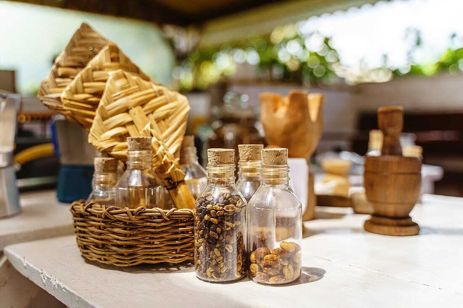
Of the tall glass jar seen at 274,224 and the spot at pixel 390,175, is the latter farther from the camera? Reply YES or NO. YES
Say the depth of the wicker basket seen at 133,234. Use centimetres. 44 cm
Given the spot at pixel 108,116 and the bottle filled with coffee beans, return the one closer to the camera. the bottle filled with coffee beans
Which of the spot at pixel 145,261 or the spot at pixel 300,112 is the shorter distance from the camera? the spot at pixel 145,261
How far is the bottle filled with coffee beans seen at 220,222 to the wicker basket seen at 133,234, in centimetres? 9 cm
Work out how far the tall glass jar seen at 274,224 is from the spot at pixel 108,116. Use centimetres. 19 cm
